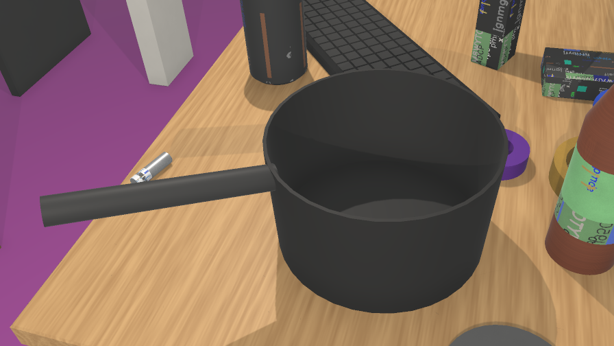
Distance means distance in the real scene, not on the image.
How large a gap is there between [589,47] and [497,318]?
18.51 inches

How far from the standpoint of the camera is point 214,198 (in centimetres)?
44.3

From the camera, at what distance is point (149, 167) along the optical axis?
623 mm

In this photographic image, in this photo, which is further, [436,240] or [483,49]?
[483,49]

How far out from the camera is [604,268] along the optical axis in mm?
499

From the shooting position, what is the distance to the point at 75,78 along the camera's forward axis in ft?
6.698

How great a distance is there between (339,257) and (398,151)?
198mm

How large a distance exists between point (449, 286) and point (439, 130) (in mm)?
160

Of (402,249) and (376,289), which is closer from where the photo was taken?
(402,249)

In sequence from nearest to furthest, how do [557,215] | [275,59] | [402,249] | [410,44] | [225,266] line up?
[402,249]
[557,215]
[225,266]
[275,59]
[410,44]

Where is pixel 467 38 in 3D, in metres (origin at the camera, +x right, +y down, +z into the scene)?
(0.224, -0.187, 0.810)

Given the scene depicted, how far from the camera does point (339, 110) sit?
576 mm

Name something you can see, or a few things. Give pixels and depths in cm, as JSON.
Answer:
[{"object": "battery", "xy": [152, 168], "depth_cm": 62.3}, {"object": "pot", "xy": [356, 170], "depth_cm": 61.5}]

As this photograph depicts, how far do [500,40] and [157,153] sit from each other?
1.433ft

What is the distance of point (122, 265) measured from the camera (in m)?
0.542

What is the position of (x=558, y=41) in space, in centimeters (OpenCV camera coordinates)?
(34.2, -17.9, 79.1)

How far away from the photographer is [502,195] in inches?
22.85

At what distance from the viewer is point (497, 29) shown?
71.4 cm
